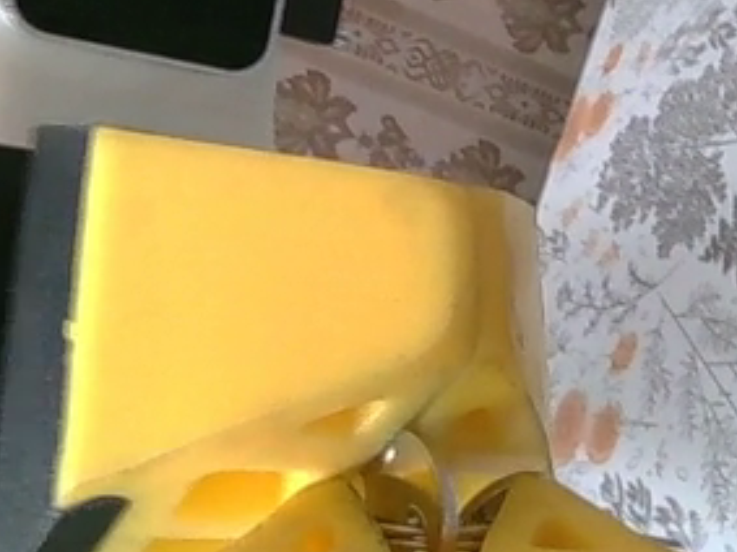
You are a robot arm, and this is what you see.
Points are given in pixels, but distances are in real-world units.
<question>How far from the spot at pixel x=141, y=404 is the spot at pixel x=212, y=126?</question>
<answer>8.7 cm</answer>
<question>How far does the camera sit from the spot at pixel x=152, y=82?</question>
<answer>15.9 cm</answer>
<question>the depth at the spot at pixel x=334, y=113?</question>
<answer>72.8 cm</answer>
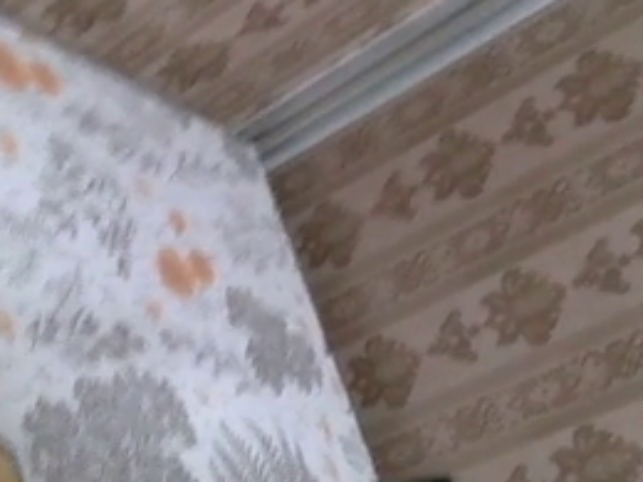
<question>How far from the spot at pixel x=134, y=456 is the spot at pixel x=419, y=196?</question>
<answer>43.8 cm</answer>
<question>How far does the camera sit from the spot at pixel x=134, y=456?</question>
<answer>53.0 cm</answer>
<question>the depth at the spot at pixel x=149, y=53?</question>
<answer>78.7 cm</answer>
